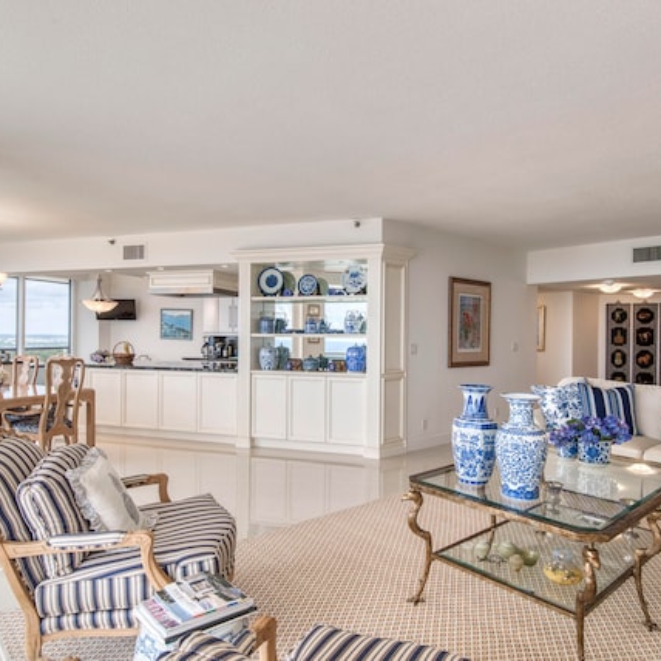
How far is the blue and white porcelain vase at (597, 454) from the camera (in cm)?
299.4
